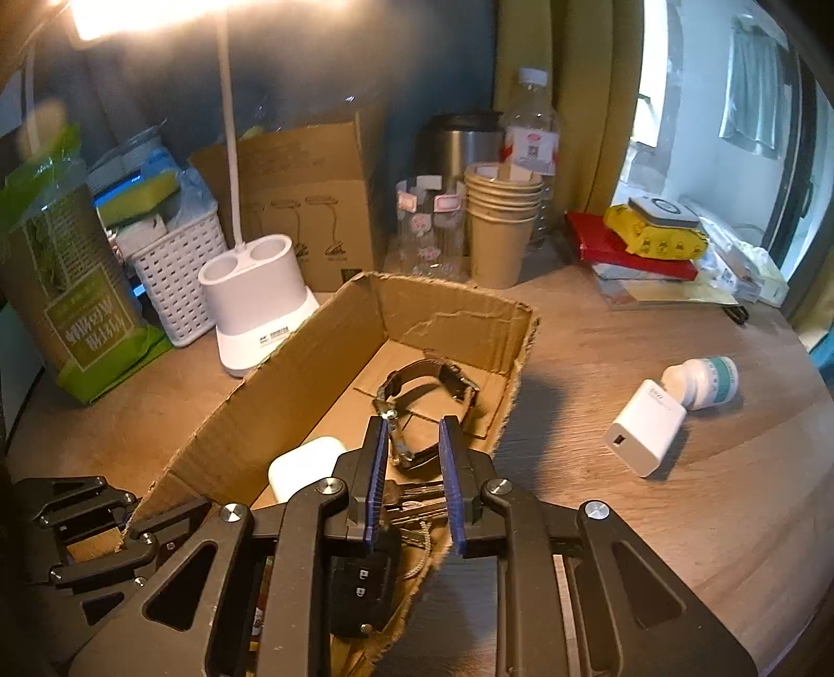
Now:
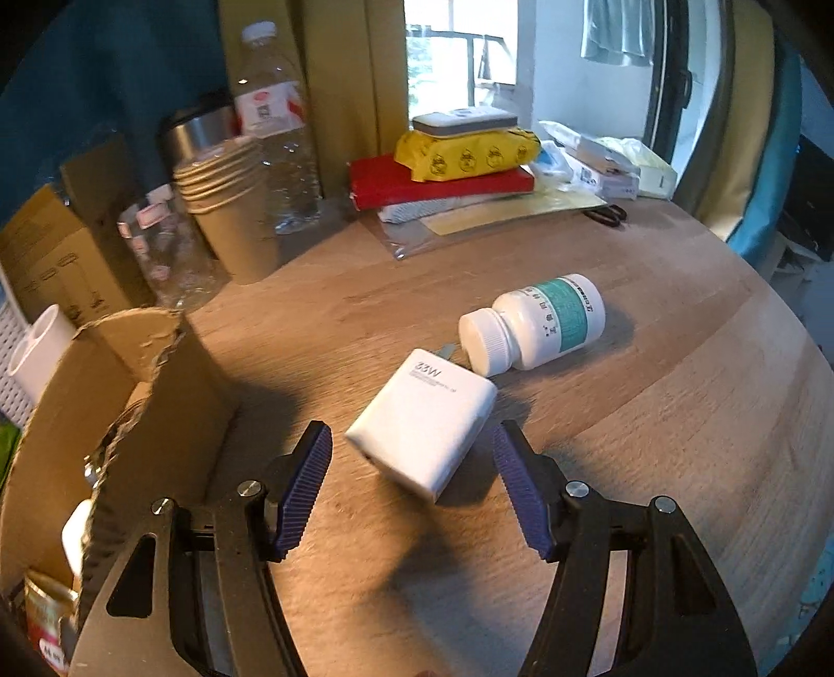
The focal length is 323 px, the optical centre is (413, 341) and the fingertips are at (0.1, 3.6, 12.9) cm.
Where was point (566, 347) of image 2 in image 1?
[715, 401]
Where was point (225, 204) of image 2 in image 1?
[511, 223]
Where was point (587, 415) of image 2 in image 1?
[714, 448]
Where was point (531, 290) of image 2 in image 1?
[708, 361]
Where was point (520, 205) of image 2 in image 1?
[685, 291]
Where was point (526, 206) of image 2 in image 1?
[689, 292]
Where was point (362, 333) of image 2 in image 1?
[596, 358]
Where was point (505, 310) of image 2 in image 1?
[695, 369]
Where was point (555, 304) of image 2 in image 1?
[719, 373]
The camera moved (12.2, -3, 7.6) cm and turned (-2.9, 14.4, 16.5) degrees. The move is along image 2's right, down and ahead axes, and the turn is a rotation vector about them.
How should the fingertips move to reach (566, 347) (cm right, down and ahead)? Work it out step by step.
In image 1: (715, 401)
Lens distortion: too large to triangulate
Depth by eye ≈ 15.4 cm
Right of the camera ≈ 8.0 cm
Down from the camera ≈ 0.3 cm
From the fingertips = (right, down, depth) - fingertips = (8.0, 0.3, 15.4) - (0.1, 3.6, 12.9) = (7.9, -3.3, 2.5) cm
If I closed now, would that point be between the fingertips? no
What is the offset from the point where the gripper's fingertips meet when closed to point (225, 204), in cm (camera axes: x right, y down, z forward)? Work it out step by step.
In image 1: (511, 223)
Lens distortion: too large to triangulate
Depth by eye ≈ 19.0 cm
Right of the camera ≈ -13.6 cm
Down from the camera ≈ -10.0 cm
From the fingertips = (right, down, depth) - fingertips = (-13.6, -10.0, 19.0) - (0.1, 3.6, 12.9) = (-13.7, -13.6, 6.1) cm
If I closed now, would that point be between the fingertips? no
